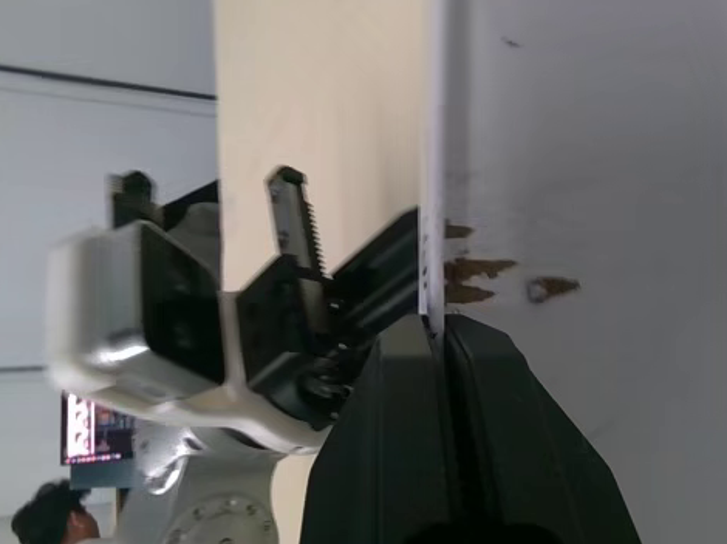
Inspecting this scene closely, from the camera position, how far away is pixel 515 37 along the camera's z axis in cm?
10.8

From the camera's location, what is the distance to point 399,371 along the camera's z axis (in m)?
0.074

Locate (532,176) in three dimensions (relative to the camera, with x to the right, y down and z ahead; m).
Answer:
(0.030, -0.017, 0.107)

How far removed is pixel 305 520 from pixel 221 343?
11.9cm

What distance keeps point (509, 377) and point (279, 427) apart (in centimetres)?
13.4

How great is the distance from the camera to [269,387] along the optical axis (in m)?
0.180

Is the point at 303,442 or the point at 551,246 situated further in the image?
the point at 303,442

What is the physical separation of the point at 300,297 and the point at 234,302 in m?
0.025

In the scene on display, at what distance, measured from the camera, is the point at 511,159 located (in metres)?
0.107

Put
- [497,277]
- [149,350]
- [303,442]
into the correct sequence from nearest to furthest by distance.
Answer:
[497,277]
[149,350]
[303,442]

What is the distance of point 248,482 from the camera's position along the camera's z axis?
0.249 metres

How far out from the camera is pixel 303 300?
0.581 feet

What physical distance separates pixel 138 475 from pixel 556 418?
0.703 feet

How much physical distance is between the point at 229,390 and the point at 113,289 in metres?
0.045

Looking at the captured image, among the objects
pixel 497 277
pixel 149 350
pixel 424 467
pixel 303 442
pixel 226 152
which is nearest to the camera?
pixel 424 467

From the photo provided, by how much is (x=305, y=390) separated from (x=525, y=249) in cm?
9.9

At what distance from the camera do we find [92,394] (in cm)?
15.5

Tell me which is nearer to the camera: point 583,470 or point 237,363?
point 583,470

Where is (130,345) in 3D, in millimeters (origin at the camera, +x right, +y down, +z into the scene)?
(-55, 17, 145)

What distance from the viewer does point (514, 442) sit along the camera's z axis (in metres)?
0.065

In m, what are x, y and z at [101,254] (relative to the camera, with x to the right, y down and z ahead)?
(-0.068, -0.005, 0.160)

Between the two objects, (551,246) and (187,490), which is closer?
(551,246)

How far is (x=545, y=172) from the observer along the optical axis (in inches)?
4.25
